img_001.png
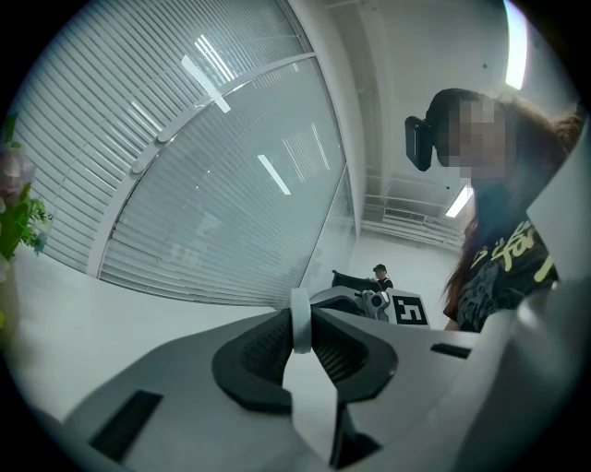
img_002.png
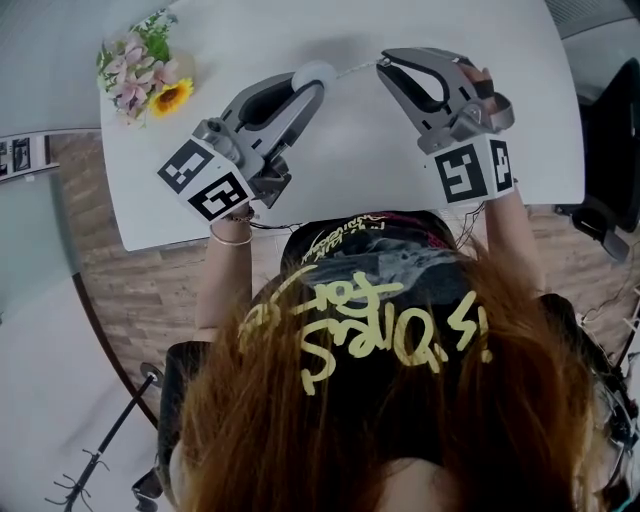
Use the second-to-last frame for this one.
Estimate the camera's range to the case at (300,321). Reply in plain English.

About 7.7 centimetres from the camera.

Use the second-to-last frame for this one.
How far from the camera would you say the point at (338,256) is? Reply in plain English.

About 199.9 centimetres.

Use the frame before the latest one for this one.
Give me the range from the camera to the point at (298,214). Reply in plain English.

That's 87.2 centimetres.

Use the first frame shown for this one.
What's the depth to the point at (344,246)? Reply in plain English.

226.2 centimetres from the camera.

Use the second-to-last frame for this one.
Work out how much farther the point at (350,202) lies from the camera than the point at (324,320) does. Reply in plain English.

Approximately 191.2 centimetres.

